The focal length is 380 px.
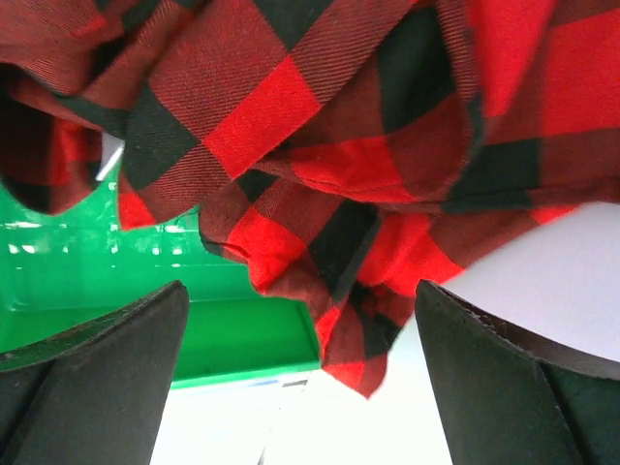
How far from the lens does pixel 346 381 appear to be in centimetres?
18.9

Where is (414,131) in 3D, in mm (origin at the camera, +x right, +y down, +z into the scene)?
(38, -38, 137)

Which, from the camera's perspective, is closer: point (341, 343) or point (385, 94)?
point (385, 94)

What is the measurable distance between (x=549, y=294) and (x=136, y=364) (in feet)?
0.581

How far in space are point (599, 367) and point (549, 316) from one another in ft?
0.407

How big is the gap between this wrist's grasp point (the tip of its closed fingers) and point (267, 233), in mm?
47

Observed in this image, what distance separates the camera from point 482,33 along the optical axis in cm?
11.3

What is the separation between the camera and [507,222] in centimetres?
17.2

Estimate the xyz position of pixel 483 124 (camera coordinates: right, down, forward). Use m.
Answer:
(0.058, -0.037, 0.125)

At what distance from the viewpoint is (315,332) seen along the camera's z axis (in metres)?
0.273

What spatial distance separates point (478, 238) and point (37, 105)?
0.624 ft

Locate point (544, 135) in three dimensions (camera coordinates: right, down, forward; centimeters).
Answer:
(9.5, -4.1, 15.3)

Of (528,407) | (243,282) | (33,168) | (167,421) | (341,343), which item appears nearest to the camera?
(528,407)

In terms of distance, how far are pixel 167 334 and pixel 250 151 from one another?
0.066m

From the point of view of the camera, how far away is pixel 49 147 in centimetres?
15.4

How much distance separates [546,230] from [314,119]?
0.409 ft

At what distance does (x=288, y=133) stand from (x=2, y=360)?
0.090 metres

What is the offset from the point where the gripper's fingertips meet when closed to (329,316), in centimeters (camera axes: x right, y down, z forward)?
(1.3, 1.7, 2.6)

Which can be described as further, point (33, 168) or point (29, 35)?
point (33, 168)

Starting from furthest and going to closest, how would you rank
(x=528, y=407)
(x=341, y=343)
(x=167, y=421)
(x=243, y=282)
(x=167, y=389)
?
(x=167, y=421) > (x=243, y=282) > (x=341, y=343) > (x=167, y=389) > (x=528, y=407)

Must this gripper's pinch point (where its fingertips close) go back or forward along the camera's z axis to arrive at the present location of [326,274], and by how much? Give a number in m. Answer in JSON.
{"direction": "forward", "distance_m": 0.028}

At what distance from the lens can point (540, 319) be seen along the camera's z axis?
181 millimetres

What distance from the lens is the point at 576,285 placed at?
6.54 inches

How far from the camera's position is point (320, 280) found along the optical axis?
17.8cm

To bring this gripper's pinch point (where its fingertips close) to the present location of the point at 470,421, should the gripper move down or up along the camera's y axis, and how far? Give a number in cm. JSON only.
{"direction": "down", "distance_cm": 2.9}

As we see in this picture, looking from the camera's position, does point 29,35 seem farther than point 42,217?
No

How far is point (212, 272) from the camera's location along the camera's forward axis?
25.4cm
